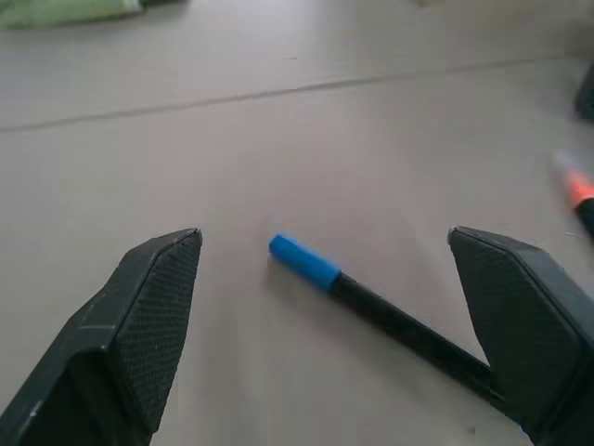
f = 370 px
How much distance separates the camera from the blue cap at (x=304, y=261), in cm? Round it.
Approximately 16 cm.
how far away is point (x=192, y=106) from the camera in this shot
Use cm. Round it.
Approximately 25 cm.
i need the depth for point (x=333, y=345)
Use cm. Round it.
Approximately 15 cm.
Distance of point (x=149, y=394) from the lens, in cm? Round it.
Approximately 6 cm.
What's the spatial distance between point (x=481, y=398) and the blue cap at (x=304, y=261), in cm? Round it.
Approximately 8 cm.
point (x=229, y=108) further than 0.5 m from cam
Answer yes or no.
No.
